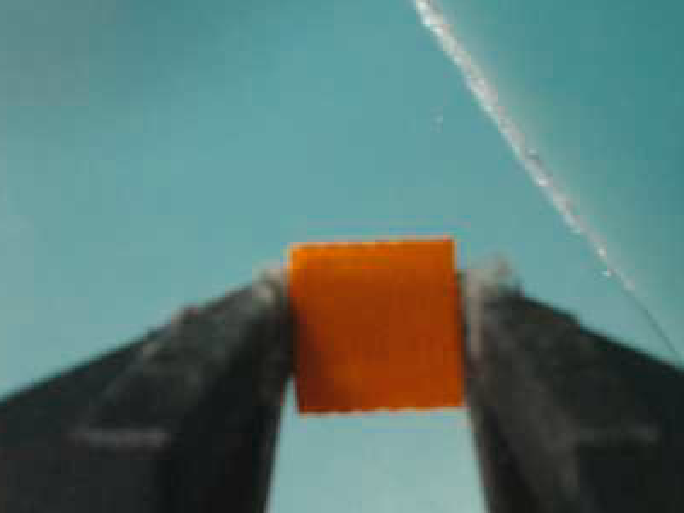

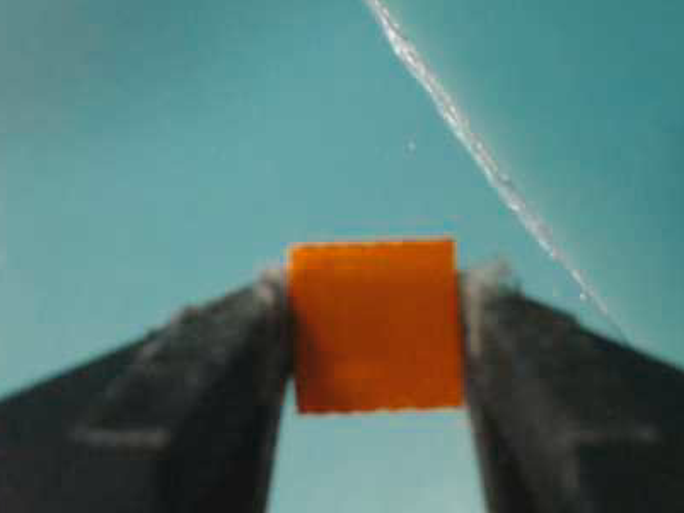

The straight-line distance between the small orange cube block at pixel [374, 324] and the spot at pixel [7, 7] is 22.2 cm.
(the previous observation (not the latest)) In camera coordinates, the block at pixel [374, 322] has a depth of 15.3 cm.
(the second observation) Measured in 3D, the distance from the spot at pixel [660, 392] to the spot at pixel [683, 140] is 24.1 cm.
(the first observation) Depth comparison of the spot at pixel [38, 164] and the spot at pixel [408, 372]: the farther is the spot at pixel [38, 164].
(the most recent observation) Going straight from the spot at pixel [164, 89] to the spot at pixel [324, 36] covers 5.0 cm.
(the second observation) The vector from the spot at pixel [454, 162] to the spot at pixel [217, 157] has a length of 7.1 cm.
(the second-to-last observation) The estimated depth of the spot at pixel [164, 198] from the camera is 32.8 cm.
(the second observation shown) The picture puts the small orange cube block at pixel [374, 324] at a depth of 15.3 cm.
